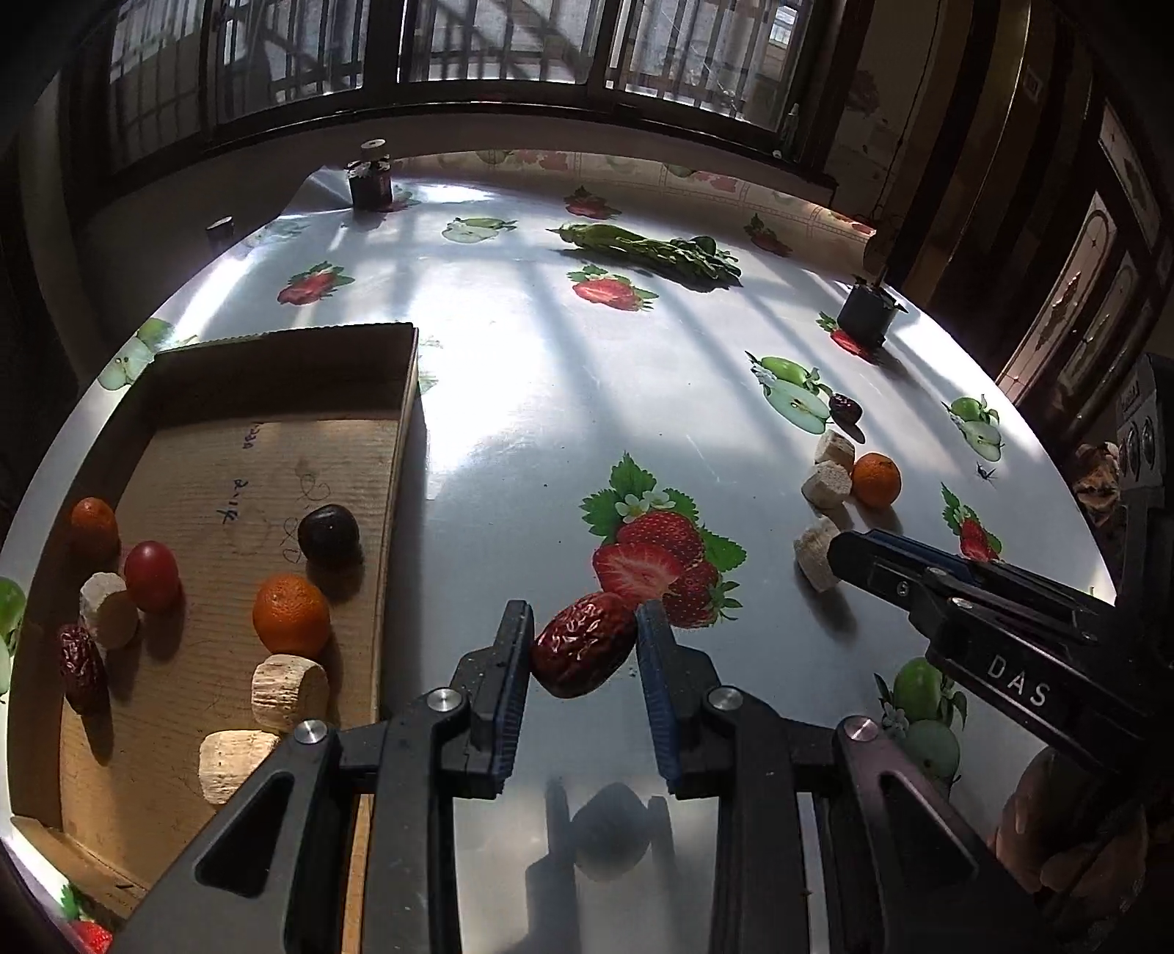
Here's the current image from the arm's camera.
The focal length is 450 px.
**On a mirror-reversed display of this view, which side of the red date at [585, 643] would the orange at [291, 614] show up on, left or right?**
right

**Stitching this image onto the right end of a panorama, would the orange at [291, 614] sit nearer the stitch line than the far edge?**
yes

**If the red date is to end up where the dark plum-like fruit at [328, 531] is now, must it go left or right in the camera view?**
left

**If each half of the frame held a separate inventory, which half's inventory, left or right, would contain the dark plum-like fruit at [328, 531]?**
left

